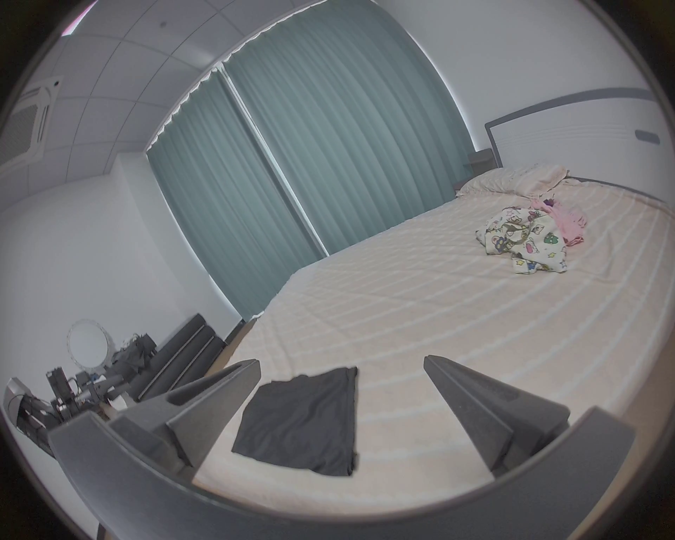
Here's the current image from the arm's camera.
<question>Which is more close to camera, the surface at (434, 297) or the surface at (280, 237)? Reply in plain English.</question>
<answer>The surface at (434, 297), by the look of it.</answer>
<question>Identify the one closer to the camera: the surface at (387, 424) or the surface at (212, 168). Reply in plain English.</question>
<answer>Pretty sure it's the surface at (387, 424).</answer>
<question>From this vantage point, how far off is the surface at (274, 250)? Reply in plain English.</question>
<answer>It's 195 cm away.</answer>
